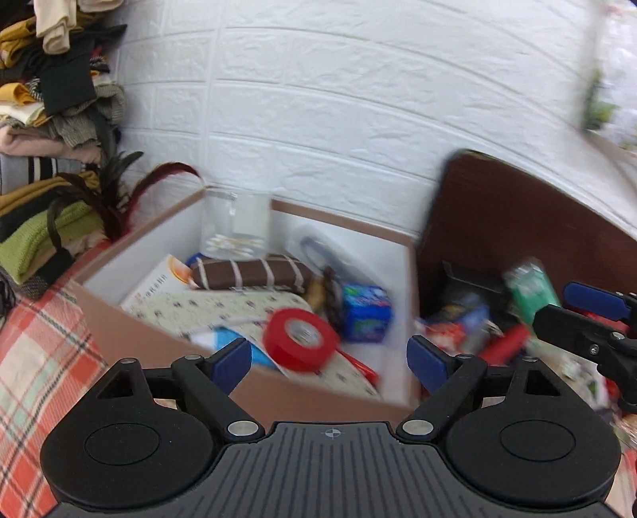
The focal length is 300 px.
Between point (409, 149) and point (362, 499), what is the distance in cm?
36.1

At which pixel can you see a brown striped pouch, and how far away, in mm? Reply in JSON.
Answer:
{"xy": [249, 273], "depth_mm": 340}

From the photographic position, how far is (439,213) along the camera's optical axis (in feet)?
1.174

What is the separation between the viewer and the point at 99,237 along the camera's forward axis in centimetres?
39.7

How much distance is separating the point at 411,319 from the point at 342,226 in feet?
0.599

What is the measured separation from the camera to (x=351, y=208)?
1.282 feet

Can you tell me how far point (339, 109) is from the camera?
0.322 metres

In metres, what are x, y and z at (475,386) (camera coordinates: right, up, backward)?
(0.042, -0.034, -0.075)

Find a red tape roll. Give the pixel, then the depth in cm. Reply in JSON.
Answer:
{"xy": [301, 339], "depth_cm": 27.9}

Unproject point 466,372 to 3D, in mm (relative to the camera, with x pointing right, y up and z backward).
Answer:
(44, -33, -85)

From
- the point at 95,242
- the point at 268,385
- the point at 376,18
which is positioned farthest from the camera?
the point at 95,242

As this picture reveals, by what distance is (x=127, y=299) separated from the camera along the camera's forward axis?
259mm

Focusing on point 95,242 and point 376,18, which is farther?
point 95,242

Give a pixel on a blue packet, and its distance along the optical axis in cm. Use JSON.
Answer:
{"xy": [366, 313], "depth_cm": 34.7}

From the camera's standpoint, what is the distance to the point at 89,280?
8.45 inches

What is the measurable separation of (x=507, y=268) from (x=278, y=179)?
34.3 centimetres

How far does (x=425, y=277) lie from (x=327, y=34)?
34.7 centimetres

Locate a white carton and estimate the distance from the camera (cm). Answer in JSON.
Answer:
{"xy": [159, 283], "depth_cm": 30.1}

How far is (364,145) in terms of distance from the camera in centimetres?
34.2

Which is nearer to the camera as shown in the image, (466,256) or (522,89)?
(522,89)

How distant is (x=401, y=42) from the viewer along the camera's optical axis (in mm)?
263
